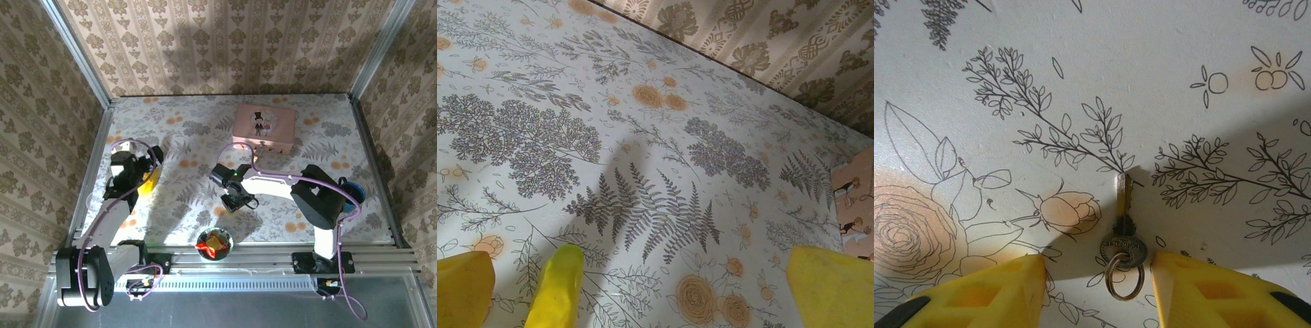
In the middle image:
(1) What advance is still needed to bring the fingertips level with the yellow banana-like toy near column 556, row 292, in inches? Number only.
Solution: 1.8
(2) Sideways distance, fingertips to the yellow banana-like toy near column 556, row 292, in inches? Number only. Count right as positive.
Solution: -1.8
